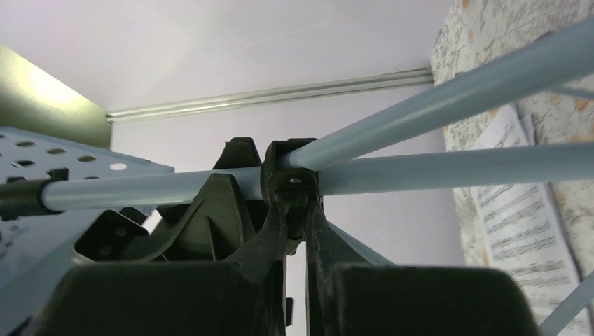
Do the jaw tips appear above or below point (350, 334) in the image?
above
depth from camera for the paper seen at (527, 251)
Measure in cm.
39.0 cm
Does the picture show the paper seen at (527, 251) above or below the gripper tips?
below
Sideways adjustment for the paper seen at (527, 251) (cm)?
29.7 cm right
